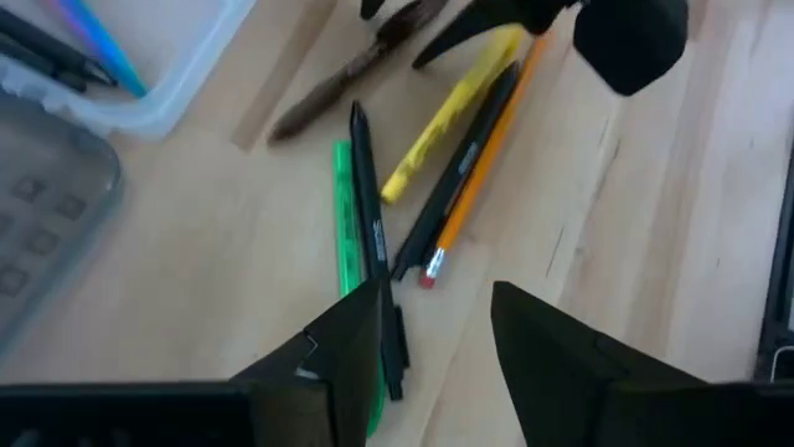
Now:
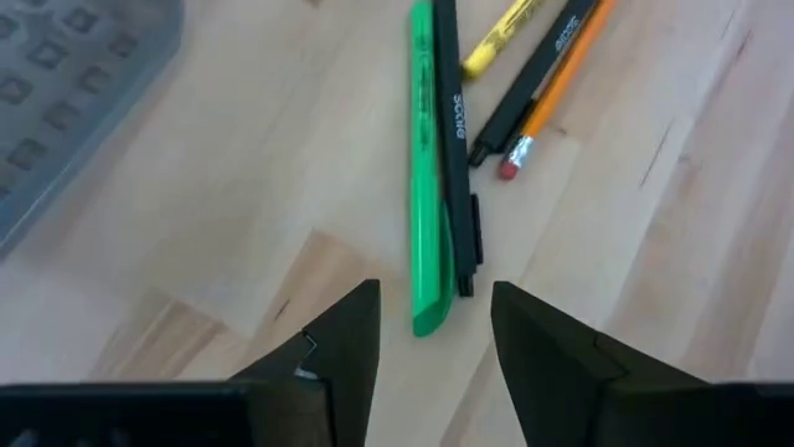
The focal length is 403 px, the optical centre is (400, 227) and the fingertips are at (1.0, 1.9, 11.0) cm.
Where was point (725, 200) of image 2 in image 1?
[617, 282]
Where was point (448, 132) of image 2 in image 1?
[371, 253]
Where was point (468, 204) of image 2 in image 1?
[392, 315]
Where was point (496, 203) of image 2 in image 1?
[419, 309]
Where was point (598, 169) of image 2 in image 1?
[507, 268]
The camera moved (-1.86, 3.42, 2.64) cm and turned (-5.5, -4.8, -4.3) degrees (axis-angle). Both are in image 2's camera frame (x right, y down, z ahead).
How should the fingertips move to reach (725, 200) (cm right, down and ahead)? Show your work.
Match in image 1: (617, 282)
Lens distortion: small
Without the rotation = (617, 282) rotated by (5.5, 4.8, 4.3) degrees = (656, 263)
Disparity in x = 656 - 725 = -69 px
Pixels from centre = 656 - 400 = 256 px
Depth = (focal length * move right - pixels from centre * move ahead) / disparity = (403 * (-1.86) - 256 * 2.64) / (-69) = (-749.58 - 675.84) / (-69) = -1425.42 / (-69) = 20.7 cm
Right of the camera: about 16.9 cm
Down from the camera: about -1.4 cm
From the fingertips = (right, down, depth) - fingertips = (16.9, -1.4, 20.7) - (1.0, 1.9, 11.0) = (15.9, -3.3, 9.7) cm
Between the fingers? no
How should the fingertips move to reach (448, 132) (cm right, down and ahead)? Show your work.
Match in image 1: (371, 253)
Lens distortion: small
Without the rotation = (371, 253) rotated by (5.5, 4.8, 4.3) degrees = (404, 213)
Disparity in y = 213 - 132 = 81 px
Pixels from centre = 213 - 227 = -14 px
Depth = (focal length * move down - pixels from centre * move ahead) / disparity = (403 * 3.42 - (-14) * 2.64) / 81 = (1378.26 - (-36.96)) / 81 = 1415.22 / 81 = 17.5 cm
Right of the camera = (x - centre x) * depth / focal length = (448 - 400) * 17.5 / 403 = 2.1 cm
Down from the camera = (y - centre y) * depth / focal length = (132 - 227) * 17.5 / 403 = -4.1 cm
From the fingertips = (right, down, depth) - fingertips = (2.1, -4.1, 17.5) - (1.0, 1.9, 11.0) = (1.1, -6.0, 6.5) cm
Between the fingers? no
